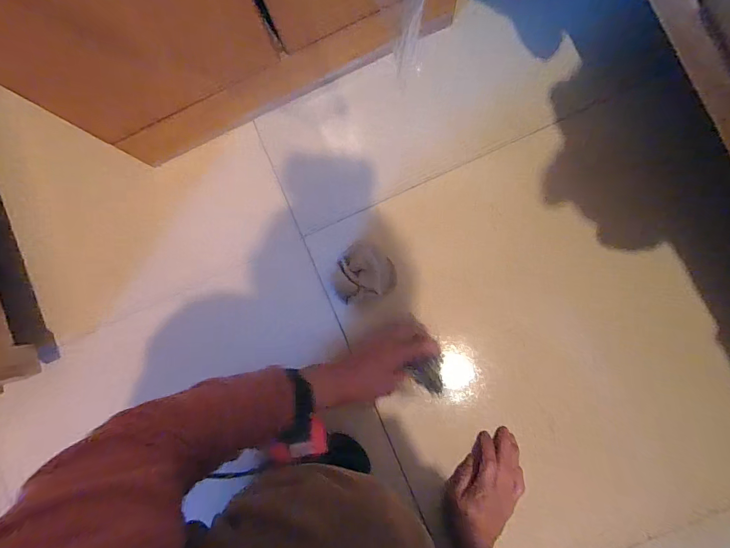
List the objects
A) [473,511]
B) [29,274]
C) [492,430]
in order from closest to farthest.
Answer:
[473,511], [492,430], [29,274]

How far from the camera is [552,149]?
22.26 inches

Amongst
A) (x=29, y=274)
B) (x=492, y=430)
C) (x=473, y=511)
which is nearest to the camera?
(x=473, y=511)

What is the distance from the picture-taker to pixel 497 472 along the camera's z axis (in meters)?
0.512

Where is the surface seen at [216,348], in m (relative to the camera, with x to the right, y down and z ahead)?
(-0.228, 0.115, 0.567)

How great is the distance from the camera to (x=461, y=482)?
521mm

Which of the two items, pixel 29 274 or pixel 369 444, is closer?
pixel 369 444

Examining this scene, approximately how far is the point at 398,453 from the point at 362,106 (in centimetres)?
53.9

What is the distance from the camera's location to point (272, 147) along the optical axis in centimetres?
59.2

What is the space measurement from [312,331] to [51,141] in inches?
21.30

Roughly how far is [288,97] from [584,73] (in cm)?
44.8

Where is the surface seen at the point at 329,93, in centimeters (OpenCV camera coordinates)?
(-5.6, -28.2, 57.3)

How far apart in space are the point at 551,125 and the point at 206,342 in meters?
0.629

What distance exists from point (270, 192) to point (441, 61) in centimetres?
34.7

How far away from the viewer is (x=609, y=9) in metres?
0.527

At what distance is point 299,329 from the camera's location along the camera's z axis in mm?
569

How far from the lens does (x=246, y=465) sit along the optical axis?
15.04 inches

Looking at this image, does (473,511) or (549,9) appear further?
(549,9)

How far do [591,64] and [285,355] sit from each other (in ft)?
2.078

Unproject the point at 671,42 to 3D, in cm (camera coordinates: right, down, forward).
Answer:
(34.4, -26.1, 41.4)

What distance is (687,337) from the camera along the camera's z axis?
626 millimetres

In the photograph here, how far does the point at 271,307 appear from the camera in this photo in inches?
22.81
